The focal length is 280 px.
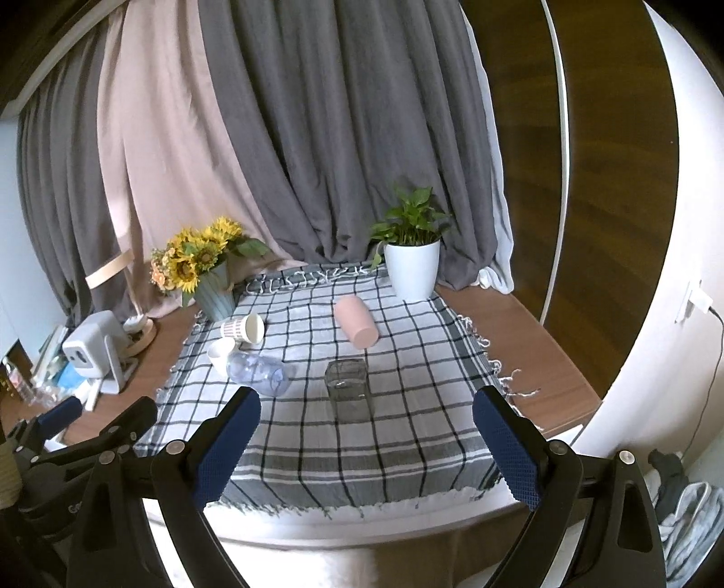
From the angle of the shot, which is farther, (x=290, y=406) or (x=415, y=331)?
(x=415, y=331)

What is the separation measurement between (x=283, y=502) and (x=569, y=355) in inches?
25.06

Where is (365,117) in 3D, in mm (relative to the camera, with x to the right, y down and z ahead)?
(-1, -530, 630)

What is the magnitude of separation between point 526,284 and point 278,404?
63.4 cm

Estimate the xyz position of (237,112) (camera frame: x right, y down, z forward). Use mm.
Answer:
(-346, -537, 552)

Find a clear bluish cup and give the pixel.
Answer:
[260, 370]

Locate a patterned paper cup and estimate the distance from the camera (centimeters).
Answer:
(244, 328), 59.2 centimeters

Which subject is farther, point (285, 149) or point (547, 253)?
point (285, 149)

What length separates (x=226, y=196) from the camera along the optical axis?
68.4cm

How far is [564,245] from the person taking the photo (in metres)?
0.45

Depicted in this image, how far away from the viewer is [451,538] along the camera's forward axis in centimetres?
66.6

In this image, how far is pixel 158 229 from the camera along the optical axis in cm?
66.7

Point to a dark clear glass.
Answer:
[349, 390]

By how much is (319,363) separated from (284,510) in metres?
0.32

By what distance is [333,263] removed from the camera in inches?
33.72

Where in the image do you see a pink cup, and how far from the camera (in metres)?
(356, 322), 0.567 metres

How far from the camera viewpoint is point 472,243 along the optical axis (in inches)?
26.09

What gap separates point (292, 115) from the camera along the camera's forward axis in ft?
1.87

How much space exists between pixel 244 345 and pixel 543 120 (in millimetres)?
852

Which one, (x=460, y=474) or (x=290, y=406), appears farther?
(x=290, y=406)

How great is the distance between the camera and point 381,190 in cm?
75.2

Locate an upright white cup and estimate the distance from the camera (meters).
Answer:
(221, 353), 0.538 meters
